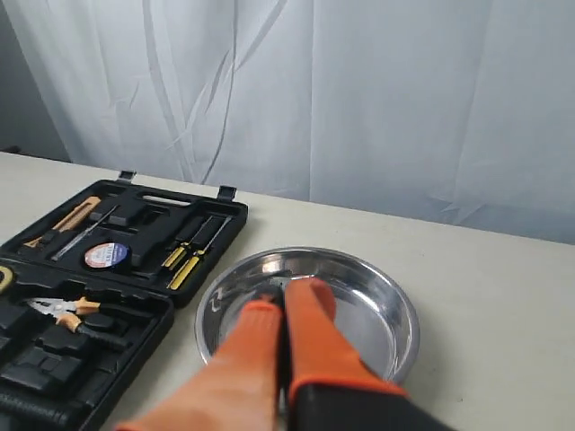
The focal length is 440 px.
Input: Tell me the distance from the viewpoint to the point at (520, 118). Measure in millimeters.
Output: Roughly 645 mm
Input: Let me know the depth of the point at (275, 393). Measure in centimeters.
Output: Roughly 7.1 cm
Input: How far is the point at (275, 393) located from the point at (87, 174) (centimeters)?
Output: Roughly 80.8 cm
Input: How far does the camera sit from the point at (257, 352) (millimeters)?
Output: Roughly 81 mm
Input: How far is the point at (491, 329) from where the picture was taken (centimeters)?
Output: Roughly 50.4 cm
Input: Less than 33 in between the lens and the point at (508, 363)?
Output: Yes
